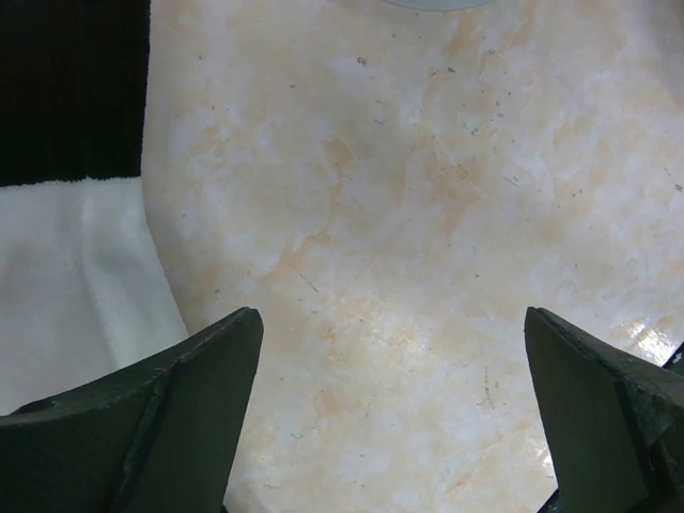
1. Does the spot at pixel column 511, row 410 or the spot at pixel column 238, row 361 sit farther from the camera? Tell me briefly.
Looks like the spot at pixel column 511, row 410.
2. please estimate depth for the spot at pixel column 117, row 494
Tell me briefly.
Depth: 7.6 centimetres.
3. By how much does the camera's distance to the spot at pixel column 498, row 73 exceed its distance to the spot at pixel column 125, row 220? Tell me briefly.
The spot at pixel column 498, row 73 is farther by 5.9 centimetres.
4. distance from camera to the spot at pixel column 206, row 241? Tell me briefly.
The spot at pixel column 206, row 241 sits about 29.1 centimetres away.
5. For this image, determine the depth of the spot at pixel column 350, row 92. Tell me briefly.
Maybe 28.4 centimetres.
6. Length of the straight line joining the spot at pixel column 117, row 494 and the spot at pixel column 511, row 410? Tell me briefly.
Roughly 29.3 centimetres in a straight line.
